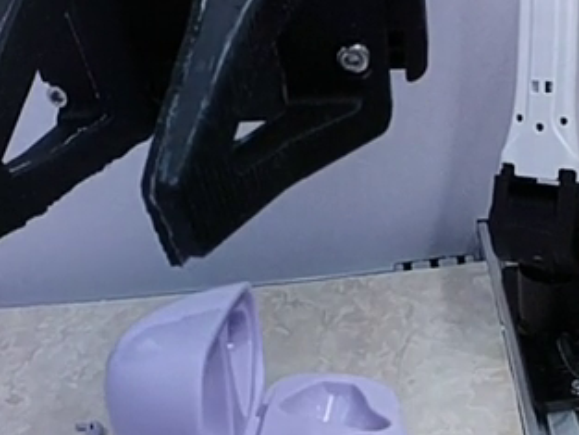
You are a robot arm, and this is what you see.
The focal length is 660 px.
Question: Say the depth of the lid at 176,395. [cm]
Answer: 7.5 centimeters

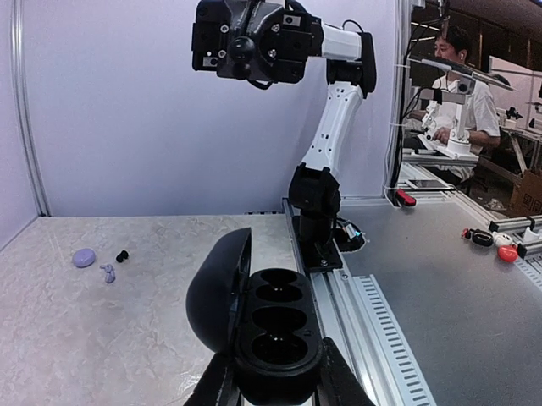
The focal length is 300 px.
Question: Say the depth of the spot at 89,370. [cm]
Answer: 29.6 centimeters

